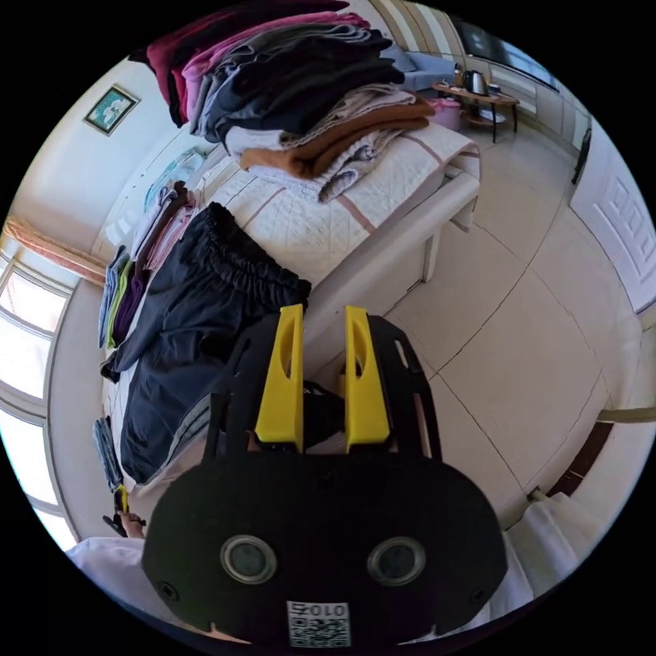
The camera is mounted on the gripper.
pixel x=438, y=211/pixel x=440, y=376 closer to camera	pixel x=438, y=211
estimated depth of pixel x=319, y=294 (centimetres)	29.7
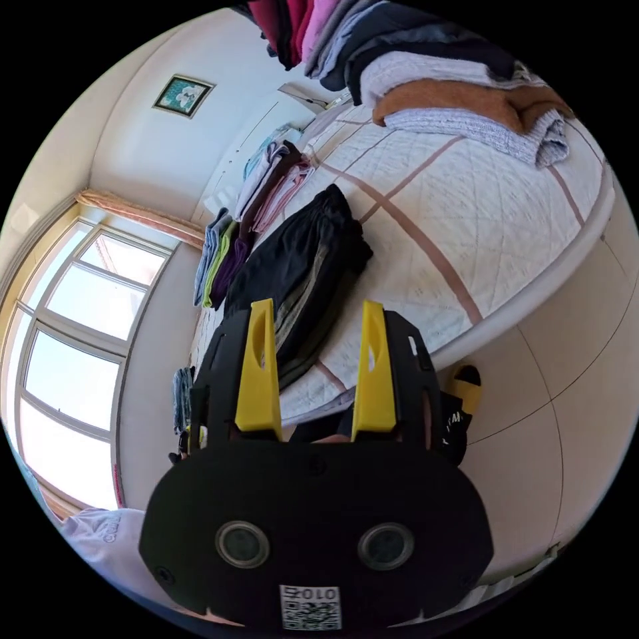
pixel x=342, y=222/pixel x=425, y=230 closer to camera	pixel x=425, y=230
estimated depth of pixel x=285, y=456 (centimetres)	4.6
